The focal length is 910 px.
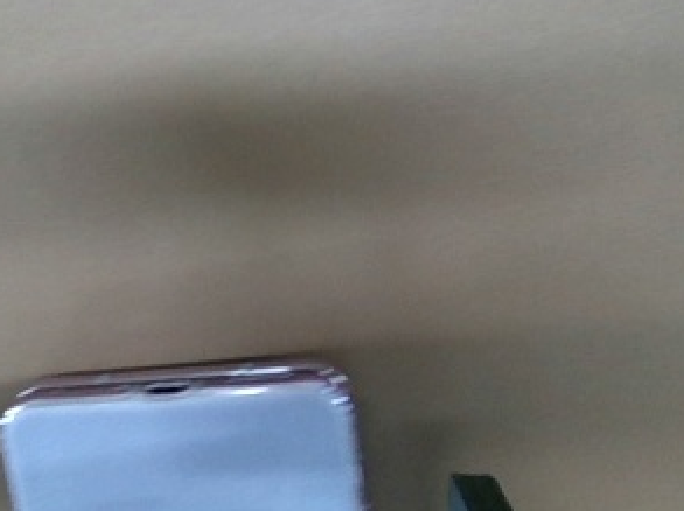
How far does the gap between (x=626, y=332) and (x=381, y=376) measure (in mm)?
52

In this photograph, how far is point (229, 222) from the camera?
7.49 inches

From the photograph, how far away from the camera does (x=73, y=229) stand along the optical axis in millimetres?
190

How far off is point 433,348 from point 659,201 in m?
0.055

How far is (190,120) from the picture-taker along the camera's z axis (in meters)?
0.183

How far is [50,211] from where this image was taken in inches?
7.40

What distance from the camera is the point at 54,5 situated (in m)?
0.174

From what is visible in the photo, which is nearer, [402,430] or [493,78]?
[493,78]

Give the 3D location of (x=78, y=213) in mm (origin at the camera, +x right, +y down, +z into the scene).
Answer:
(-56, -9, 188)

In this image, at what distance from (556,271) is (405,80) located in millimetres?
52

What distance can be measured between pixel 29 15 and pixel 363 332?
0.097 meters

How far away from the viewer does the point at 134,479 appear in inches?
7.57

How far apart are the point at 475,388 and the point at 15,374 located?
0.102m

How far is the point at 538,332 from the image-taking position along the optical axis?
20.0 cm

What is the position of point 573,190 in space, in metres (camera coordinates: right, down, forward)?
(0.047, -0.014, 0.190)

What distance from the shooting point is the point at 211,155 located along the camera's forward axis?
18.5 cm

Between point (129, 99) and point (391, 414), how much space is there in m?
0.089

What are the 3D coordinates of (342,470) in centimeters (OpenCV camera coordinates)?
(-0.1, 4.3, 19.2)

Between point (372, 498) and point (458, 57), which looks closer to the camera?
point (458, 57)

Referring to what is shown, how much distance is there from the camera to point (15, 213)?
0.617 feet
